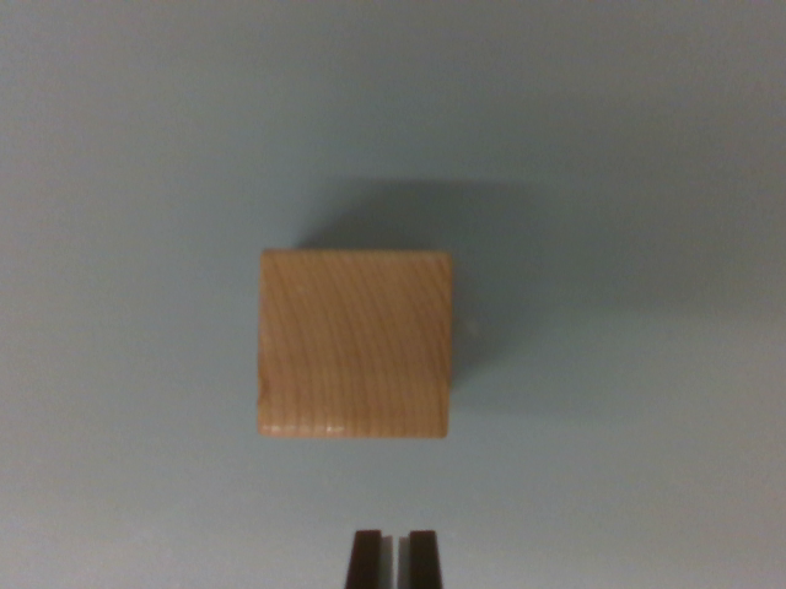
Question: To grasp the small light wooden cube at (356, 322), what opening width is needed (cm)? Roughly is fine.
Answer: 4 cm.

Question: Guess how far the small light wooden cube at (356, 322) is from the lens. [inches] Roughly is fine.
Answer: 7 in.

